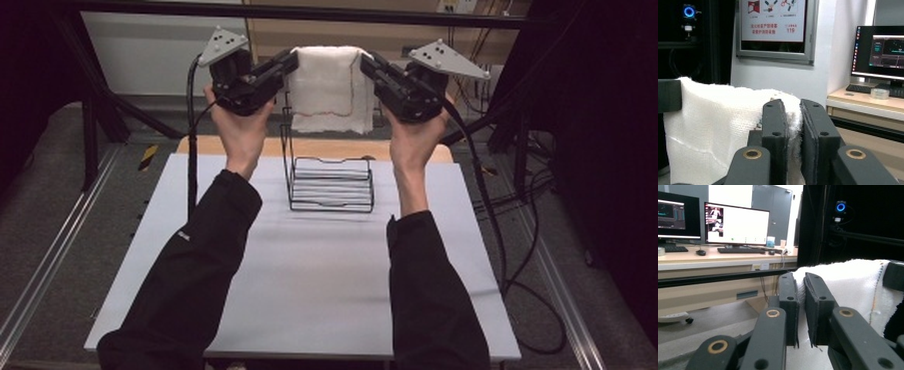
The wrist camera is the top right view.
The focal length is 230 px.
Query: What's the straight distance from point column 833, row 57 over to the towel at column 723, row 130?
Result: Roughly 130 cm
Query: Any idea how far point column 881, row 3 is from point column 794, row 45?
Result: Roughly 82 cm
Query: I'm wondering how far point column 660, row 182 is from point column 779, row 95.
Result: Roughly 192 cm
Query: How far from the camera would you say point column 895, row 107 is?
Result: Roughly 121 cm
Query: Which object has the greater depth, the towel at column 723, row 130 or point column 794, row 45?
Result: Point column 794, row 45
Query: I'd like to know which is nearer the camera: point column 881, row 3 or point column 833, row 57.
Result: Point column 833, row 57
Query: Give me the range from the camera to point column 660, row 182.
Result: Roughly 165 cm
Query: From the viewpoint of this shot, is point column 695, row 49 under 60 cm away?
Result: No
